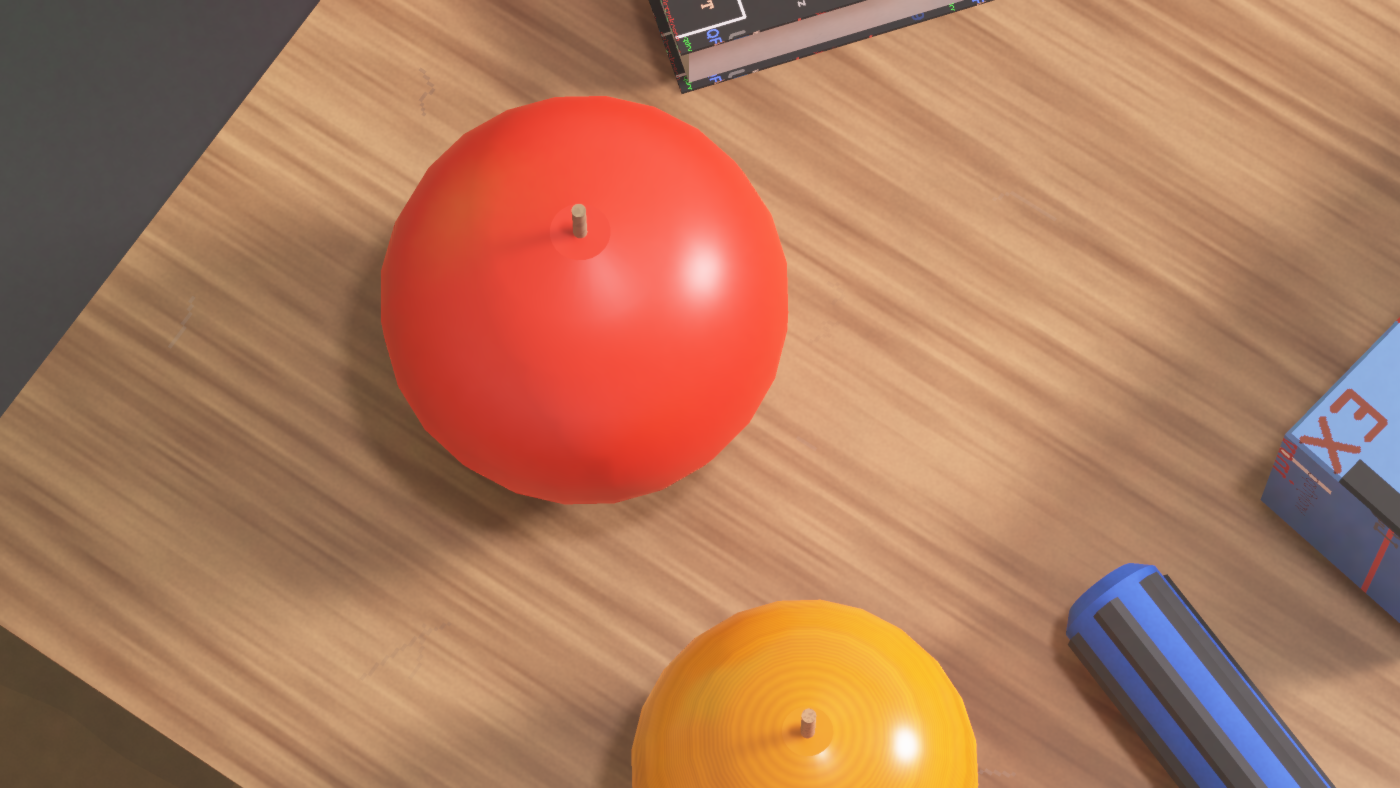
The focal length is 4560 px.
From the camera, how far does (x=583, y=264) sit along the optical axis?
31.49 inches

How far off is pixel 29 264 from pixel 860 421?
6.38 inches

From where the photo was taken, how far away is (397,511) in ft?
2.812

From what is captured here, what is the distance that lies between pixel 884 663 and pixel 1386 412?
105 millimetres

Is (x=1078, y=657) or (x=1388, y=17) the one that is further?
(x=1388, y=17)

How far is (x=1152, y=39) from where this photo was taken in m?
0.889

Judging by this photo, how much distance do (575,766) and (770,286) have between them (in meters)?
0.097

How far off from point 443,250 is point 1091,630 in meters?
0.137

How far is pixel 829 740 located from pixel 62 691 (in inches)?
33.10

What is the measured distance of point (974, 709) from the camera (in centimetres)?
84.4

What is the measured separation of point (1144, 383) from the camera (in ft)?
2.839

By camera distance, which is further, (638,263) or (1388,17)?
(1388,17)

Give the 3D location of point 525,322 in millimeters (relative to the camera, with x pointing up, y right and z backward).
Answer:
(13, -31, -800)

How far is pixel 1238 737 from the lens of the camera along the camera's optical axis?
2.691 feet

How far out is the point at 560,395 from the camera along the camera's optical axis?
802mm

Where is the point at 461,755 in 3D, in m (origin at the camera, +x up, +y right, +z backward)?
(-0.067, -0.044, -0.841)

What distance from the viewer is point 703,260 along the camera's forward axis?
2.644ft

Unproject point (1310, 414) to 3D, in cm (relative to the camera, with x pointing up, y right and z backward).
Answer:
(-0.4, 11.0, -82.2)

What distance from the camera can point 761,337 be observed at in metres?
0.816

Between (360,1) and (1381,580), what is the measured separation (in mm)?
228
